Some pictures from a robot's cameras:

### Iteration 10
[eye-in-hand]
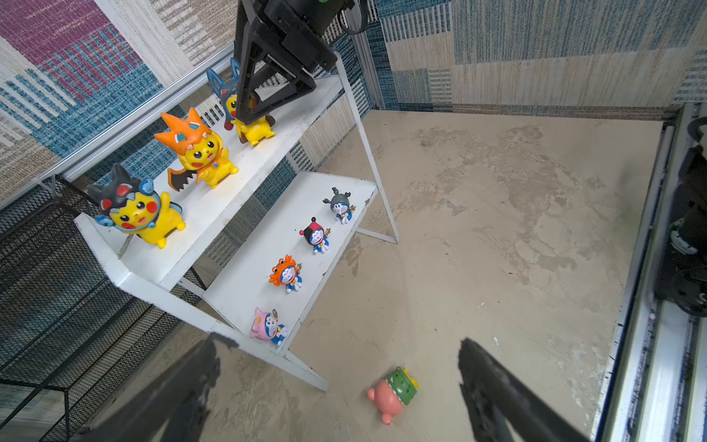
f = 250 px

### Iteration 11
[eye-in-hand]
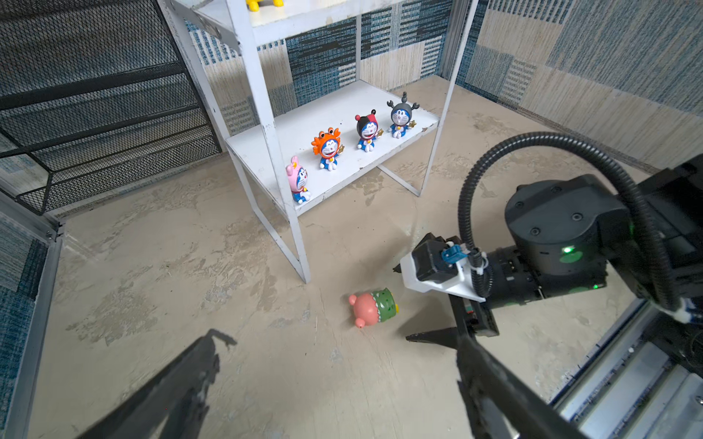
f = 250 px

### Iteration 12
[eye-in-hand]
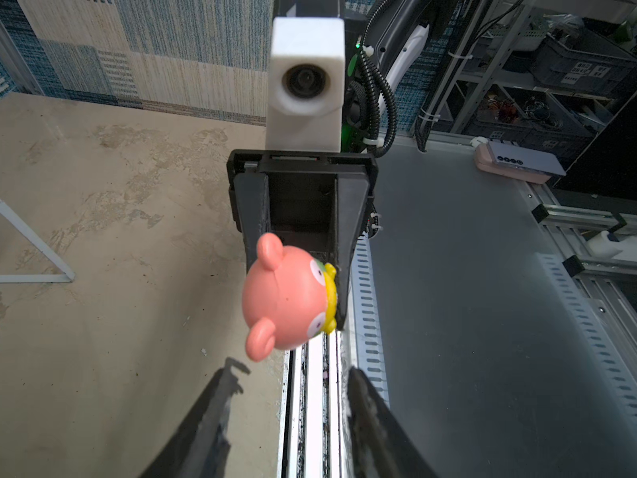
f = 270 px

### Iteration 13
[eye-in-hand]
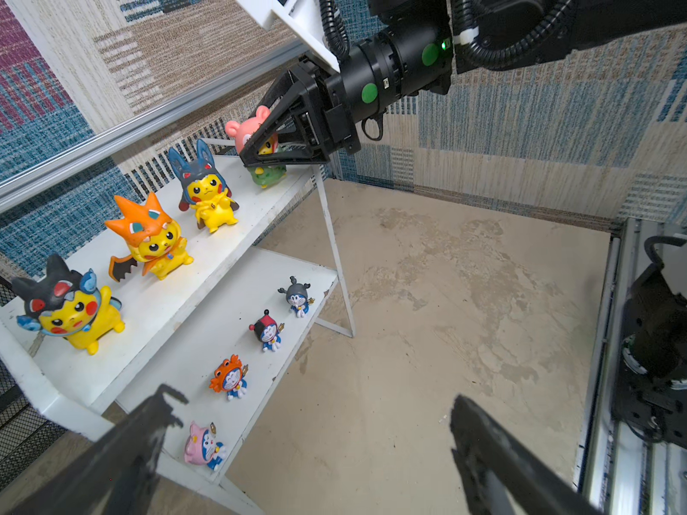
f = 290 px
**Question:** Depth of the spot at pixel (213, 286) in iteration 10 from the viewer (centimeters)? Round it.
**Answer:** 42cm

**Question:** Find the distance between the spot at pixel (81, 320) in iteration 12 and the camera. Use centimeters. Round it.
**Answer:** 34cm

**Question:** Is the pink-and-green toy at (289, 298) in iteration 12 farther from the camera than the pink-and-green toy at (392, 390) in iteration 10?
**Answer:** No

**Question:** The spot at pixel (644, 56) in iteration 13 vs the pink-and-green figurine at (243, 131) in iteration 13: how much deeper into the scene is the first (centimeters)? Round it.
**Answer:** 24cm

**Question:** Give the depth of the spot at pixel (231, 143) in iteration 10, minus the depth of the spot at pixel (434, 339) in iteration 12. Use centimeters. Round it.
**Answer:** -12cm

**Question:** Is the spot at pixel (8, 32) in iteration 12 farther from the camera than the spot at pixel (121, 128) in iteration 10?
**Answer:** Yes

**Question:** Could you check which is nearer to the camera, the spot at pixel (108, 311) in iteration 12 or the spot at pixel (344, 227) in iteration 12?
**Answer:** The spot at pixel (344, 227) in iteration 12

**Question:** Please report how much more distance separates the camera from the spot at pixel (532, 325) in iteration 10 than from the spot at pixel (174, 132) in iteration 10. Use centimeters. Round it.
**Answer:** 15cm

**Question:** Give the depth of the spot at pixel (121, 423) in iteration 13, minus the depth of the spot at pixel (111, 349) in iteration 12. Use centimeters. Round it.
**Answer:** -26cm

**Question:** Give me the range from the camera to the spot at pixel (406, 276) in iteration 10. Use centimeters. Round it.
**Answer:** 48cm

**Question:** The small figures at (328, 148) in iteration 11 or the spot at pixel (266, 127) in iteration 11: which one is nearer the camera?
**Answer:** The spot at pixel (266, 127) in iteration 11

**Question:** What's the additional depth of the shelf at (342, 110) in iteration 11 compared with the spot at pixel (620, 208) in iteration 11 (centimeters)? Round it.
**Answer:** 26cm

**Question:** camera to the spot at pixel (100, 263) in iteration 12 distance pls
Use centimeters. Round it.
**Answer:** 39cm

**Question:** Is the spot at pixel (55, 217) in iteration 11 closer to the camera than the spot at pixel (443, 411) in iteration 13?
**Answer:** No

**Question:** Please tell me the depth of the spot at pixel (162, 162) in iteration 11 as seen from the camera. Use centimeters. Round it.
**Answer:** 59cm

